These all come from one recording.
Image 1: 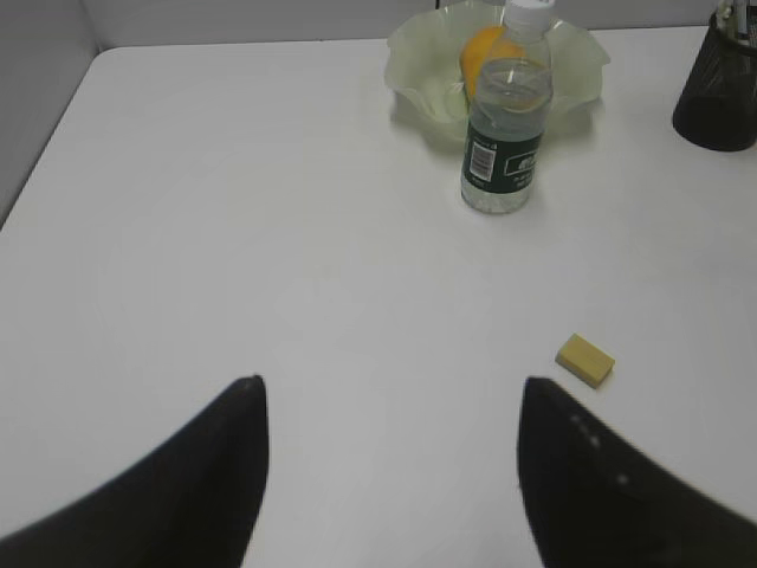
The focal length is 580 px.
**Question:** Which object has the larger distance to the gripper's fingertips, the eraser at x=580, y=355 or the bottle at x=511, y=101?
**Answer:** bottle

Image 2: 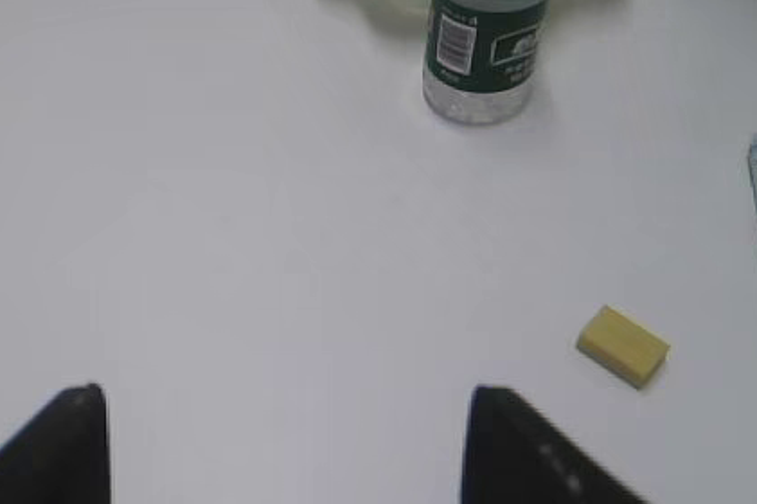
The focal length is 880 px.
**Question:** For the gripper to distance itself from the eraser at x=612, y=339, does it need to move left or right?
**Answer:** left

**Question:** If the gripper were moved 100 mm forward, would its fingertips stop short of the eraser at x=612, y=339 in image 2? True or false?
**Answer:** true

